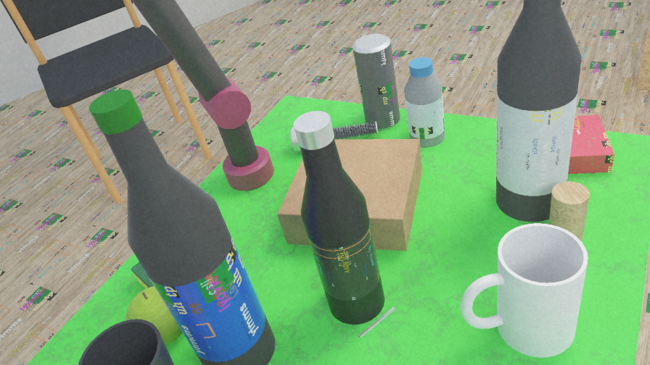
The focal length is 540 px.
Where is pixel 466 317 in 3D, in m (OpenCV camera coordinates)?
(0.125, 0.120, 0.474)

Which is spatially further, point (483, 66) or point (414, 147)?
point (483, 66)

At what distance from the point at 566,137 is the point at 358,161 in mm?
241

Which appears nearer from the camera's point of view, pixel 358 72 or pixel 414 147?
pixel 414 147

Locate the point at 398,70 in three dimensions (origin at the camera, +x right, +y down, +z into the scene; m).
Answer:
(0.330, -0.502, 2.402)

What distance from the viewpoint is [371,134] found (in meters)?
0.780

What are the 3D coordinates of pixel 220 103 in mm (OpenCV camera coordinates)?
(-129, -98, 664)

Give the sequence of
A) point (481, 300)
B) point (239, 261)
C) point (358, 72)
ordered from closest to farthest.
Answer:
point (239, 261)
point (481, 300)
point (358, 72)

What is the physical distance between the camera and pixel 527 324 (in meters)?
0.458

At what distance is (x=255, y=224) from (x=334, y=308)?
0.643ft

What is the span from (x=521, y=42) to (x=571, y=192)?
0.536 ft

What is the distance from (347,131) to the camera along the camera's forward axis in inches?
30.55

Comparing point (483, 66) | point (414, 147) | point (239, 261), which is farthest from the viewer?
point (483, 66)

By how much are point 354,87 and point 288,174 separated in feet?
5.434

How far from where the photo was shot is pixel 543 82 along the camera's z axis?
0.495 metres

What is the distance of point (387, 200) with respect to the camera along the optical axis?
1.989 feet

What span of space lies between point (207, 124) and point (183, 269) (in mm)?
2011

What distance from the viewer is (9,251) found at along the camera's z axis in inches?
76.32

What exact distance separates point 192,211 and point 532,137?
0.340 meters

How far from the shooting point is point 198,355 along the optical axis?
509 mm

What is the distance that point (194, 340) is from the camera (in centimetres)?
48.3

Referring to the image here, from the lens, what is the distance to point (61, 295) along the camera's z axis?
1714 mm
